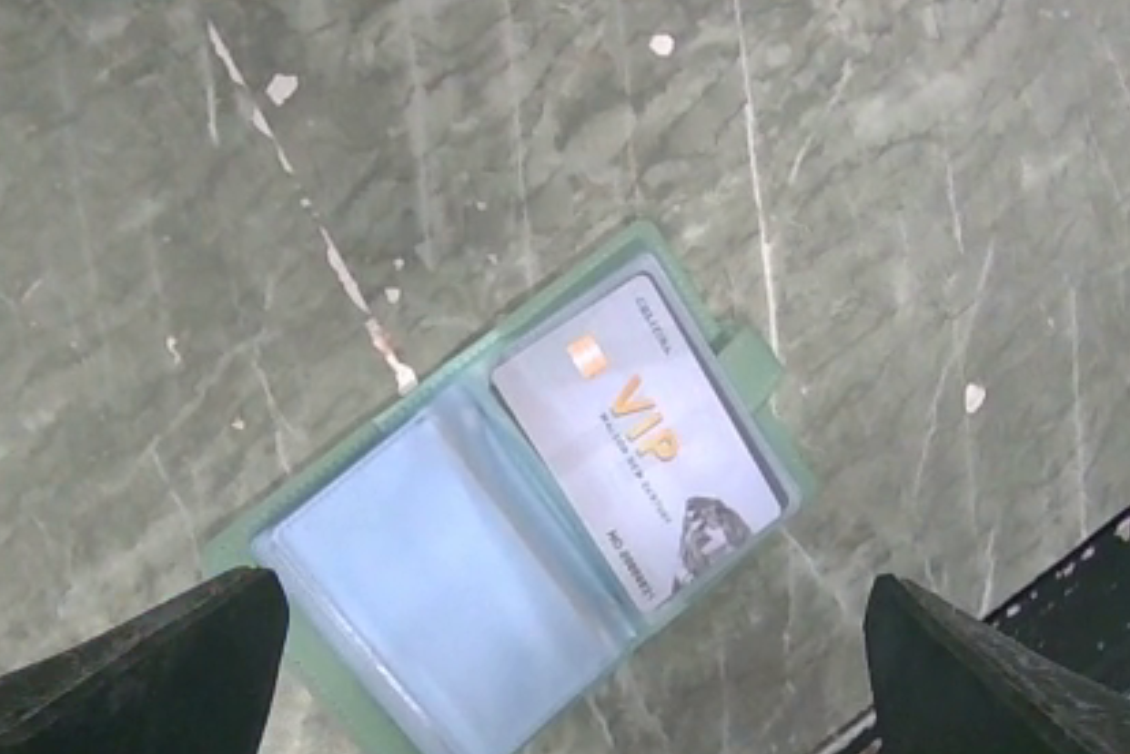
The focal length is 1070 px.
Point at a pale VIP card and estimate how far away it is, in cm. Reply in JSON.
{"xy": [612, 400], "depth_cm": 30.7}
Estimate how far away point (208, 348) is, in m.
0.277
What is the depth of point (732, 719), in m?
0.345
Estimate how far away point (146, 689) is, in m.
0.103
